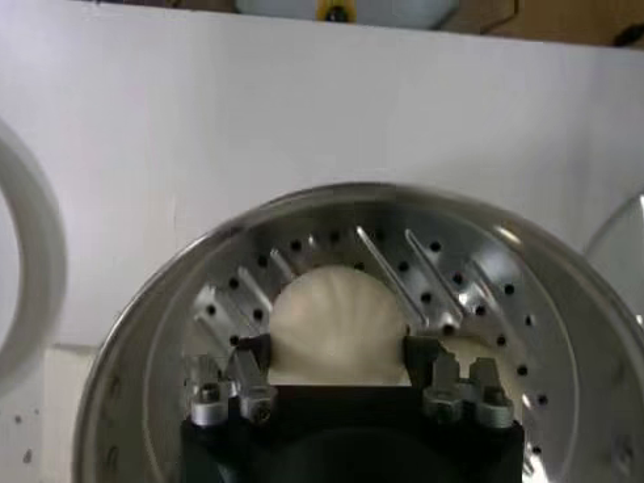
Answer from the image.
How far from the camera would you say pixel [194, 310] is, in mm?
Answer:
276
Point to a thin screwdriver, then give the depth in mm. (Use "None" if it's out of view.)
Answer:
None
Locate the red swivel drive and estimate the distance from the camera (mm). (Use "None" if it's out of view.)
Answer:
None
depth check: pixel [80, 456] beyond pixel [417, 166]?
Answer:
No
